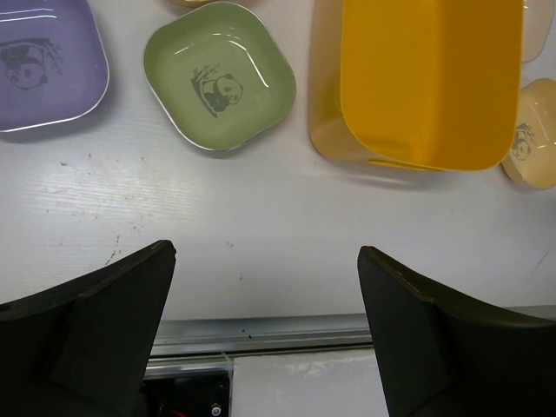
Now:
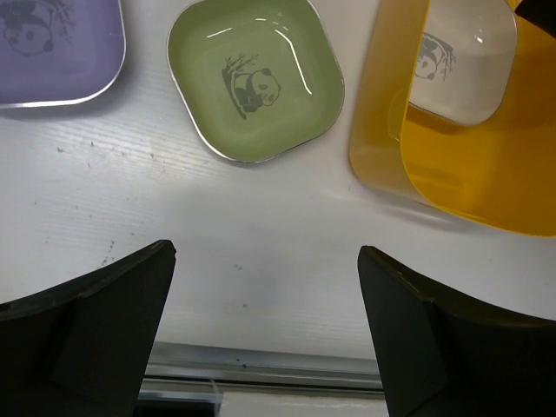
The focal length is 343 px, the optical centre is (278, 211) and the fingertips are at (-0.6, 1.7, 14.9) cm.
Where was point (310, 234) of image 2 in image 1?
[288, 208]
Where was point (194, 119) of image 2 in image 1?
[174, 121]
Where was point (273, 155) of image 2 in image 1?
[244, 142]
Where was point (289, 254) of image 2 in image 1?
[273, 228]
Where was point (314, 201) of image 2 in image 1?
[287, 179]
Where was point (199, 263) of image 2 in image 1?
[196, 245]
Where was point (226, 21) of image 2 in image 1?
[188, 39]
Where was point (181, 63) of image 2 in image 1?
[156, 78]
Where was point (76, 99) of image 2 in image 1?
[70, 117]
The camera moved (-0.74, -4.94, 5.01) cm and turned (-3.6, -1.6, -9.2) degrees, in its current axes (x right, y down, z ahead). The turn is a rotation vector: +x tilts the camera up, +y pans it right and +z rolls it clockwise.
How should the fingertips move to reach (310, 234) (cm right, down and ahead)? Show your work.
In image 1: (288, 208)
Lens distortion: small
Corrected for the turn = (288, 208) rotated by (3.6, 1.6, 9.2) degrees = (300, 189)
Shift in y = 189 - 234 = -45 px
Pixels from centre = 189 - 211 = -22 px
Depth = (focal length * move down - pixels from centre * move ahead) / shift = (343 * (-4.94) - (-22) * 5.01) / (-45) = (-1694.42 - (-110.22)) / (-45) = -1584.2 / (-45) = 35.2 cm
Right of the camera = (x - centre x) * depth / focal length = (310 - 278) * 35.2 / 343 = 3.3 cm
Down from the camera = (y - centre y) * depth / focal length = (234 - 211) * 35.2 / 343 = 2.4 cm
Offset = (right, down, depth) - fingertips = (3.3, 2.4, 35.2) - (-0.6, 1.7, 14.9) = (3.9, 0.7, 20.3) cm
Between the fingers? no
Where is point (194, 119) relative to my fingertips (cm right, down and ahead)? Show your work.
In image 1: (174, 121)
Lens distortion: small
Corrected for the turn = (174, 121) rotated by (3.6, 1.6, 9.2) degrees = (200, 83)
Shift in y = 83 - 119 = -36 px
Pixels from centre = 83 - 211 = -128 px
Depth = (focal length * move down - pixels from centre * move ahead) / shift = (343 * (-4.94) - (-128) * 5.01) / (-36) = (-1694.42 - (-641.28)) / (-36) = -1053.14 / (-36) = 29.3 cm
Right of the camera = (x - centre x) * depth / focal length = (194 - 278) * 29.3 / 343 = -7.2 cm
Down from the camera = (y - centre y) * depth / focal length = (119 - 211) * 29.3 / 343 = -7.9 cm
Offset = (right, down, depth) - fingertips = (-7.2, -7.9, 29.3) - (-0.6, 1.7, 14.9) = (-6.6, -9.6, 14.4) cm
Between the fingers? no
